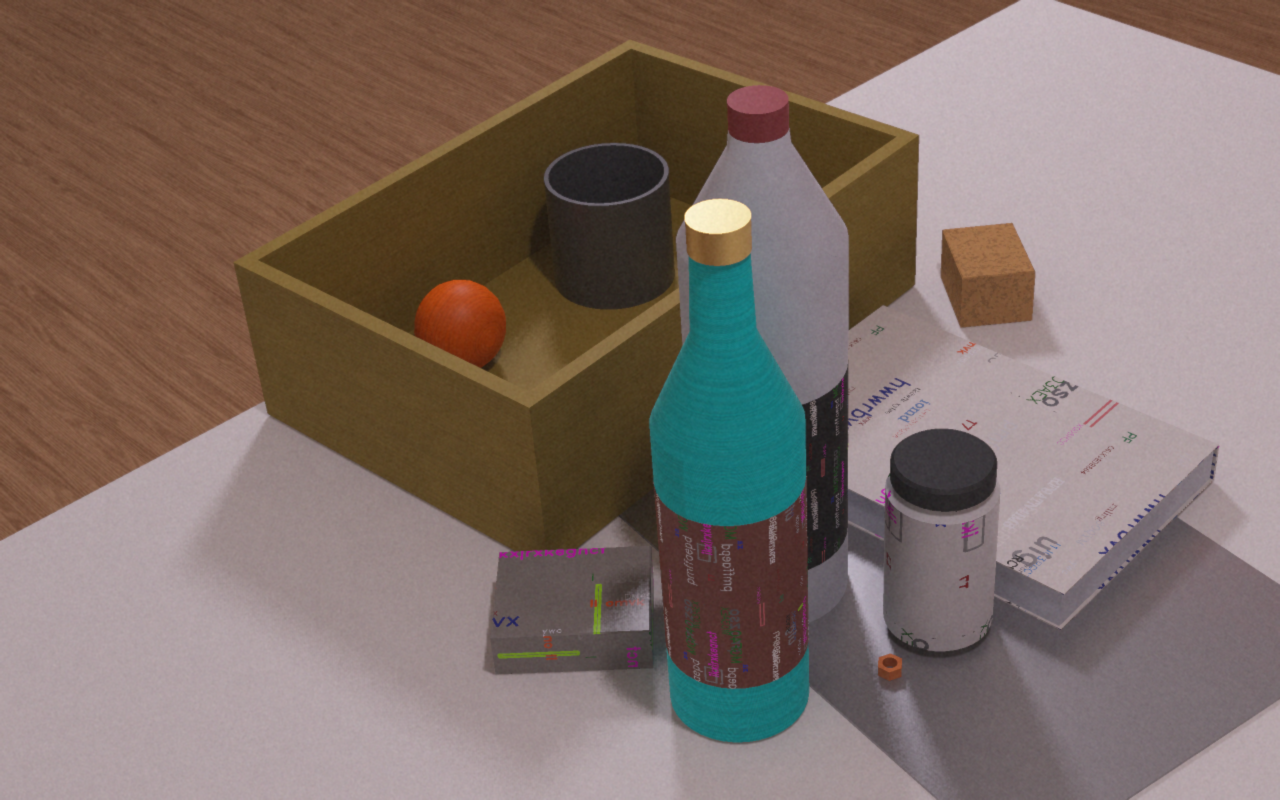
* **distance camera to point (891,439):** 116.2 cm
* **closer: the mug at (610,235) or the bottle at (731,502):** The bottle
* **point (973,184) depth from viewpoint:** 145.7 cm
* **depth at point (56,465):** 231.6 cm
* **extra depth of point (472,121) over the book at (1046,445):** 181.8 cm
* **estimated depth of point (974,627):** 103.8 cm
